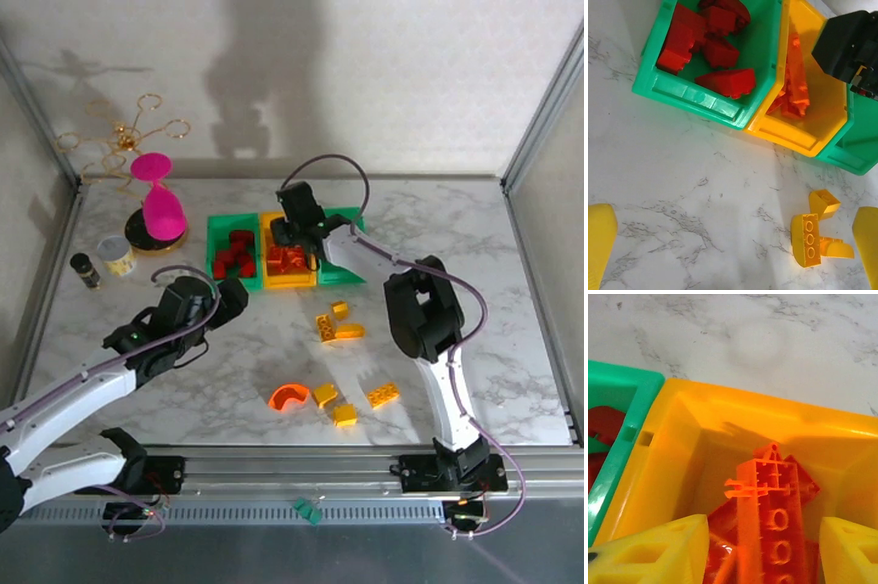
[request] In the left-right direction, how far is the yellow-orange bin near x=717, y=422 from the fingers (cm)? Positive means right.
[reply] -2.7
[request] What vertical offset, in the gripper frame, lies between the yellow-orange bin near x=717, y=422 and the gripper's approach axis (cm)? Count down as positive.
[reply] -1.5
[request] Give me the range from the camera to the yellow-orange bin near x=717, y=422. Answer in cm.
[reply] 14.5
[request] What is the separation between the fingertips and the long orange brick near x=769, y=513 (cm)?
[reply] 3.8
